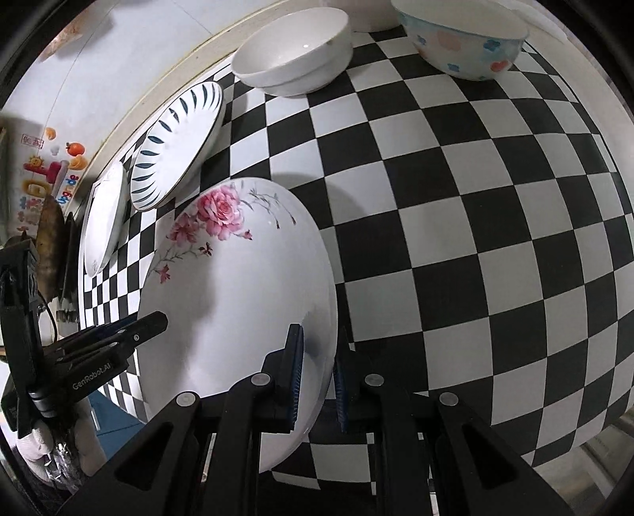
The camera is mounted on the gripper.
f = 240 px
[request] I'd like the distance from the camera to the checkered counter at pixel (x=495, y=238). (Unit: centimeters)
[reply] 12.8 cm
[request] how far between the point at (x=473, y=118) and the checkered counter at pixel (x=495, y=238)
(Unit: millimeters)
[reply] 98 mm
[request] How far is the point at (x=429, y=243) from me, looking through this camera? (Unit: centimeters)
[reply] 14.5 cm
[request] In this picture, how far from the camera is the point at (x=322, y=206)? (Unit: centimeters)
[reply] 17.4 cm
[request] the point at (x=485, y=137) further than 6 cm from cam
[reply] Yep
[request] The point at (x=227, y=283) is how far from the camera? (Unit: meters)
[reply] 0.179 m
